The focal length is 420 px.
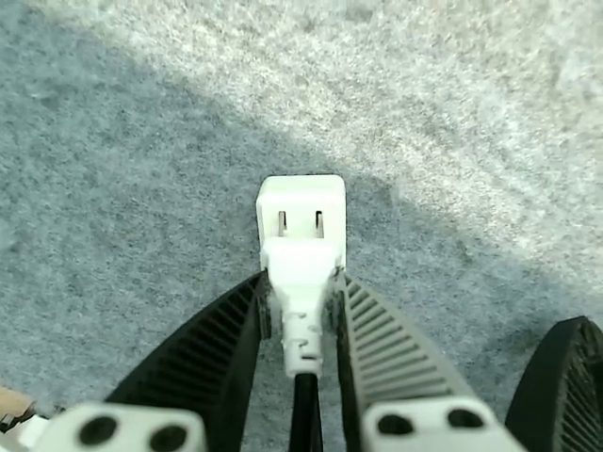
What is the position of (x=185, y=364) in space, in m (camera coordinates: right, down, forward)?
(-0.025, 0.030, 0.093)

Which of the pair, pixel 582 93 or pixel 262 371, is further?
pixel 262 371

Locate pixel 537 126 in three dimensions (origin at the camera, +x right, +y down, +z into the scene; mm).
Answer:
(75, -32, 136)

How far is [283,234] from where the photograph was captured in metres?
0.138

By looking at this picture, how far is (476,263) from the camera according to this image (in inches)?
6.33

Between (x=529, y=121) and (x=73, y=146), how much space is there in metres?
0.154

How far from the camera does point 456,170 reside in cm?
14.5

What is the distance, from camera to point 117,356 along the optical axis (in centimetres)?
20.0

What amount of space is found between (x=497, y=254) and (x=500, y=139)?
1.73 inches

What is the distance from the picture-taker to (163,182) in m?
0.155

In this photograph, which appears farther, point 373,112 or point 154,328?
point 154,328

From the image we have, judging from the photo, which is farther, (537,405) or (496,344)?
(496,344)

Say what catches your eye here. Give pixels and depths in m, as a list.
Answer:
- white two-prong plug [302, 273]: 0.128 m

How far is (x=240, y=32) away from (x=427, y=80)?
0.059m

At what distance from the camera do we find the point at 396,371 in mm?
89

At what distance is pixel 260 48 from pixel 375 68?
0.118 feet

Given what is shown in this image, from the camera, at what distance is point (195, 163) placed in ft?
0.495

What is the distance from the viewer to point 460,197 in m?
0.149
